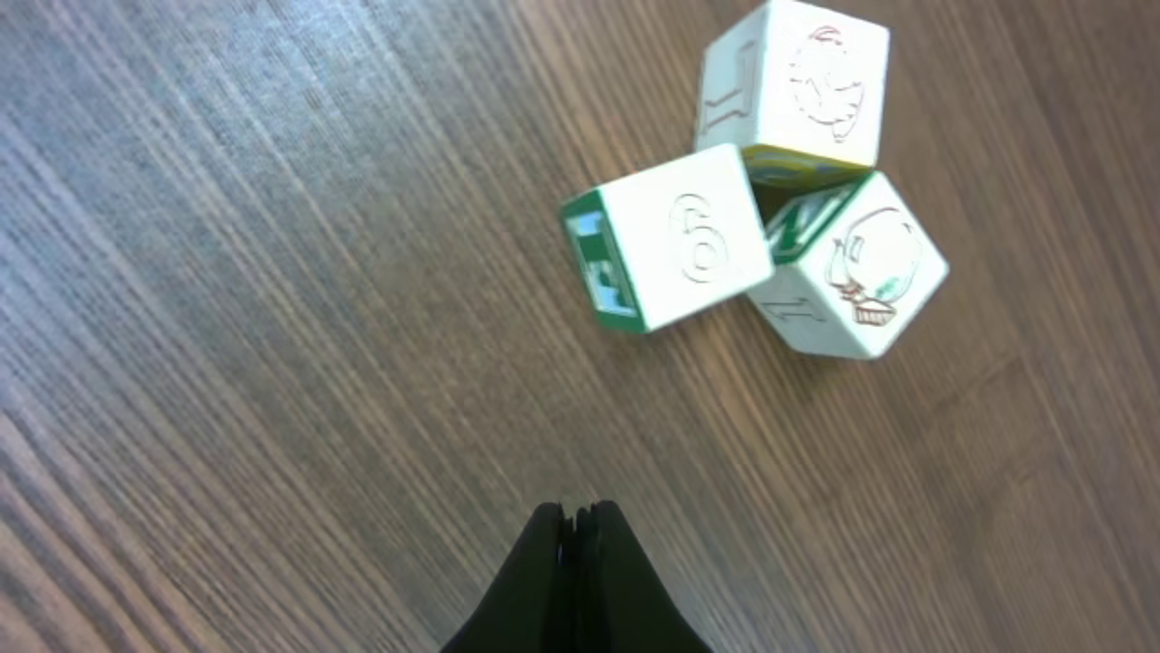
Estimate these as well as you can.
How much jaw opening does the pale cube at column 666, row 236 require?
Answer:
Approx. 1.5 inches.
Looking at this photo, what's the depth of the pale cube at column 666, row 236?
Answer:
Approx. 4.4 inches.
